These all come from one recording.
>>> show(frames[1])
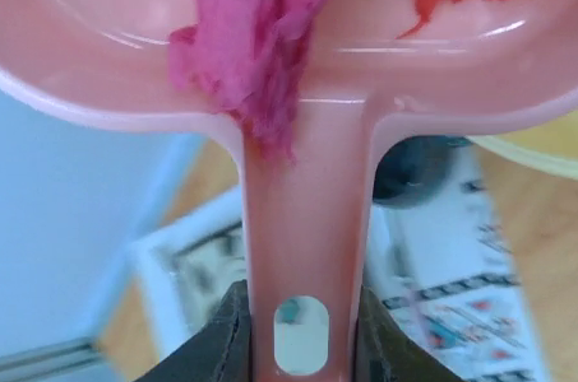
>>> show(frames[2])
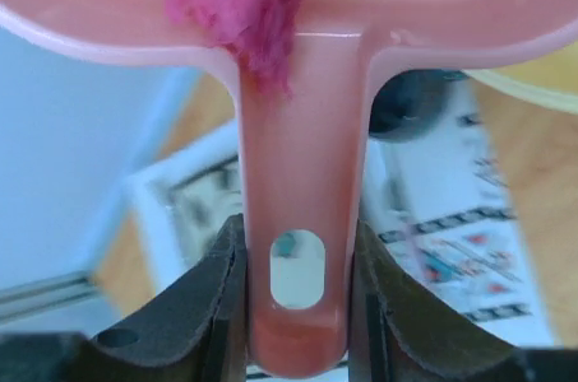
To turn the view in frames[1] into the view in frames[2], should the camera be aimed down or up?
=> Down
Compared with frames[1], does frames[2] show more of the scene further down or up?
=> Down
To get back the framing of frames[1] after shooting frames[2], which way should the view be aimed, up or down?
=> Up
